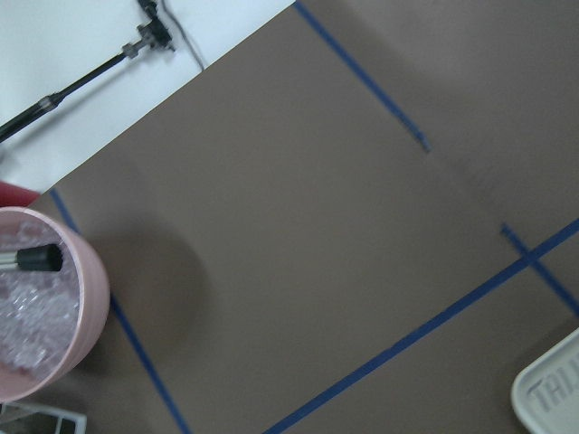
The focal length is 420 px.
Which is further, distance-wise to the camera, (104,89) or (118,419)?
(104,89)

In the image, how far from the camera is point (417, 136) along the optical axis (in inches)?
17.81

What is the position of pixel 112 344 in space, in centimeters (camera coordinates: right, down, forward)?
(-20.6, 14.6, 48.9)

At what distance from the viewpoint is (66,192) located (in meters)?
0.538

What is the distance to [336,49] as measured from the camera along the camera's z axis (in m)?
0.491

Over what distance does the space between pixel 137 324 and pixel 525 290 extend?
1.364 feet

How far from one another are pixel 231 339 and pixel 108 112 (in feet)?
1.142

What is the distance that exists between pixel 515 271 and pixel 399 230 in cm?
11.6

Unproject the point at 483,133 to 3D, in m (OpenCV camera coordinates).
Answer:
(0.203, -0.089, 0.438)

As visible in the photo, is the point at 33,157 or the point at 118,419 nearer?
the point at 118,419

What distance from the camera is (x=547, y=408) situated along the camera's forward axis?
37.9 cm

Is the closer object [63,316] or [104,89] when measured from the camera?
[63,316]

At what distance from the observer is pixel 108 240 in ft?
1.683

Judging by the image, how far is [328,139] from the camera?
0.474 meters

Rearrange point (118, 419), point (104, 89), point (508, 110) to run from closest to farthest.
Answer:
point (508, 110) < point (118, 419) < point (104, 89)

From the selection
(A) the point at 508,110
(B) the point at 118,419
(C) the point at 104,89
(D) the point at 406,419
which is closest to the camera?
(D) the point at 406,419

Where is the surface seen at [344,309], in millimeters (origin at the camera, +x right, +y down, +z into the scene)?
(57, 95, 438)

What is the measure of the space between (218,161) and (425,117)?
24.0 centimetres

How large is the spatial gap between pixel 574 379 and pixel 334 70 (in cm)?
39.4

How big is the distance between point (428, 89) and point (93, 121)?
0.433 meters

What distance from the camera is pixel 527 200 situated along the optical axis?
41.8 centimetres

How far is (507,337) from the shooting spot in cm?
40.1

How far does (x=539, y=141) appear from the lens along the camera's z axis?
425mm
